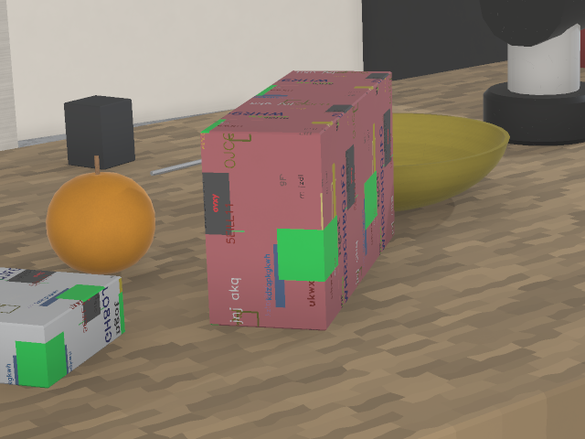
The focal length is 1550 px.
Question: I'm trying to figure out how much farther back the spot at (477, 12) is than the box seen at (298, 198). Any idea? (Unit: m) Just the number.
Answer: 3.591

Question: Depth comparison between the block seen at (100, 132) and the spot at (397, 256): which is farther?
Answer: block seen at (100, 132)

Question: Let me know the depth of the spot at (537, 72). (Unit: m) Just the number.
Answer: 1.131

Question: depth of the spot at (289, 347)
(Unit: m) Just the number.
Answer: 0.725

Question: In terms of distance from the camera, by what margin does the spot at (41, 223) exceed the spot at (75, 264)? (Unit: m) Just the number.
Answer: 0.128

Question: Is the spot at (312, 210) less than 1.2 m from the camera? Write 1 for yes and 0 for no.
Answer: 1

